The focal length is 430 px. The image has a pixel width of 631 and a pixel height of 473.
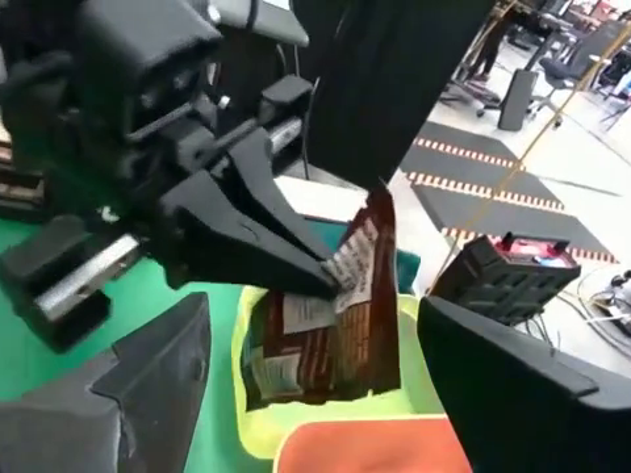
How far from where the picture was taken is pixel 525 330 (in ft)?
6.755

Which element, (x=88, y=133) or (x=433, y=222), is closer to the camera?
(x=88, y=133)

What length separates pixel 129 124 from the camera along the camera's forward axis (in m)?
0.168

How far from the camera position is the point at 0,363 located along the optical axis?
0.288 m

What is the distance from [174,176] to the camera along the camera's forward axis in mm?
180

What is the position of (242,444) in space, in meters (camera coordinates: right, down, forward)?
(-0.056, 0.158, 0.316)

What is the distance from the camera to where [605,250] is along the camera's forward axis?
3.164 m

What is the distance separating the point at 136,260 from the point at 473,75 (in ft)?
18.097

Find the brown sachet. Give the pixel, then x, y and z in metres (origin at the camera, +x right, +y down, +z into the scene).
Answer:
[346, 315], at (0.012, 0.031, 0.168)

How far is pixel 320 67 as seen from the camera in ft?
6.665

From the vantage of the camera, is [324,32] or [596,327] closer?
[324,32]

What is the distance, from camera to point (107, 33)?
0.484 ft

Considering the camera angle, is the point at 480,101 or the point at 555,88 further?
the point at 555,88

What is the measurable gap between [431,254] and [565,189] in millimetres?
2239

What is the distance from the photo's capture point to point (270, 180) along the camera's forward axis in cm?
19.4

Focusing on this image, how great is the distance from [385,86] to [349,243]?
2026 mm

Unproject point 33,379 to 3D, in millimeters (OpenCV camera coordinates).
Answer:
(-205, 104, 289)

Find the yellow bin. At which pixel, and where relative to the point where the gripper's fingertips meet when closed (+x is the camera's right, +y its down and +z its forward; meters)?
(410, 375), offset (0.089, 0.113, 0.304)

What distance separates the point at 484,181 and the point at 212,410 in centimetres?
328.6
